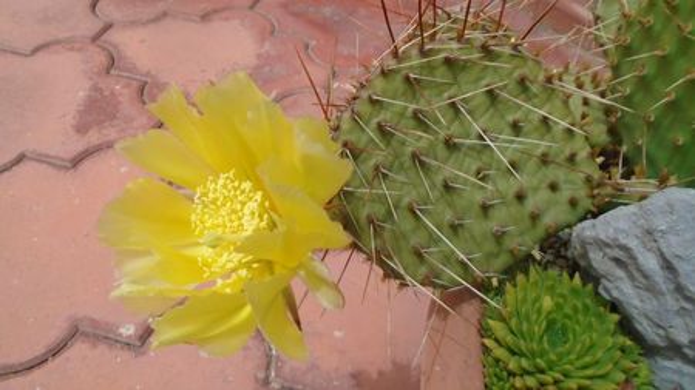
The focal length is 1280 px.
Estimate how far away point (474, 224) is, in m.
0.417
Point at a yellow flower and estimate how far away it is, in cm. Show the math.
Position in the image: (226, 218)
Opposite edges: (207, 350), (244, 76)
Apparent span = sqrt((244 - 207)**2 + (350 - 76)**2) = 276 px
Actual span ~ 7.9 cm
Depth = focal length * actual span / apparent span = 1280 * 7.9 / 276 = 36.6 cm
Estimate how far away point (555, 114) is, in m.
0.425
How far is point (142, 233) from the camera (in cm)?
37.9
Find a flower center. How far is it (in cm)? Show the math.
Position in the image: (227, 222)
Opposite edges: (221, 282), (232, 171)
Apparent span = sqrt((232 - 221)**2 + (282 - 171)**2) = 112 px
Actual span ~ 3.3 cm
Depth = focal length * actual span / apparent span = 1280 * 3.3 / 112 = 37.7 cm
